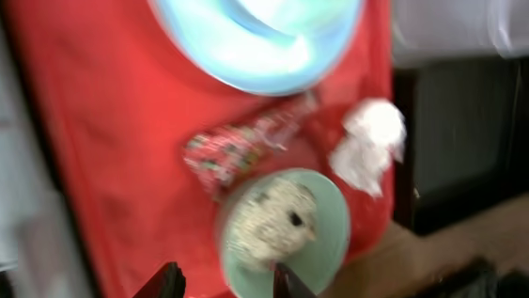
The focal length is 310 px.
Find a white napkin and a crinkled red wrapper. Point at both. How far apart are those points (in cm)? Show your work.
White napkin: at (368, 144), depth ~ 28.0 cm
Crinkled red wrapper: at (238, 151), depth ~ 25.6 cm
Gap across the image ~ 12.1 cm
Depth gap = 28.0 - 25.6 = 2.4 cm
Straight-line distance = sqrt(gap across the image**2 + depth gap**2) = sqrt(12.1**2 + 2.4**2) = 12.3 cm
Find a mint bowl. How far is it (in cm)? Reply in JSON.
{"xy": [327, 248], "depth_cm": 28.3}
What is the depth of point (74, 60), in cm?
20.2
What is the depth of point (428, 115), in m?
0.346
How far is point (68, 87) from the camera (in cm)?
20.4
